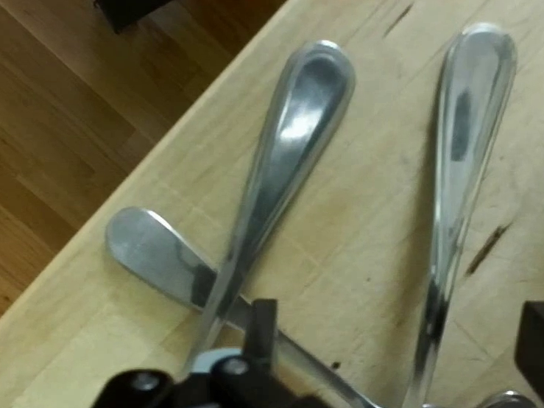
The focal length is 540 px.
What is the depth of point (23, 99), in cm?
101.3
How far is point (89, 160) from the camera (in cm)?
104.0
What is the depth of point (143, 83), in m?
1.016
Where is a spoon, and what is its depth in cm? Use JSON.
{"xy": [149, 249], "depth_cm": 17.7}
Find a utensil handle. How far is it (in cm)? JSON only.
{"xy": [316, 82], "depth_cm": 17.1}
